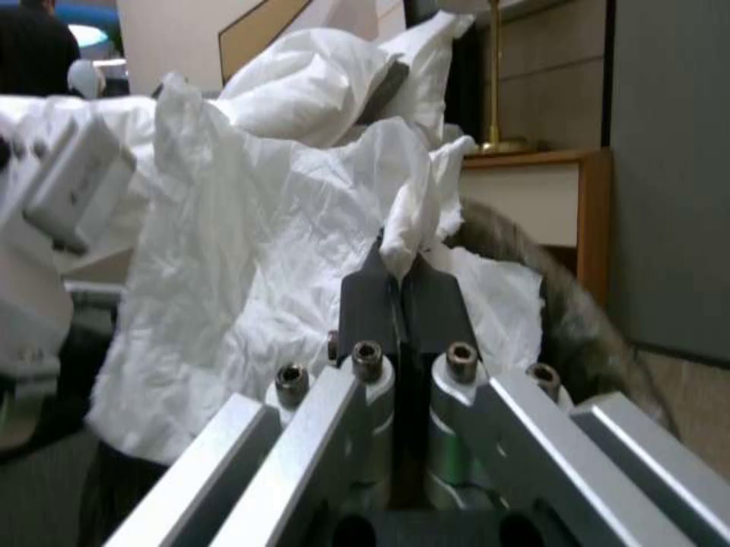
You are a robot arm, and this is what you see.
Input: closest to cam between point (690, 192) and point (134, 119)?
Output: Point (134, 119)
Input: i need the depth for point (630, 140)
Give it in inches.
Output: 37.7 in
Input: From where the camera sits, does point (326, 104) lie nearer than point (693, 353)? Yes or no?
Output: Yes
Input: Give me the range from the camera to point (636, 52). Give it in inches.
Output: 36.1 in
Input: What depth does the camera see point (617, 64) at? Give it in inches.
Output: 37.4 in
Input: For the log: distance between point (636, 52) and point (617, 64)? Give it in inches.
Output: 1.7 in
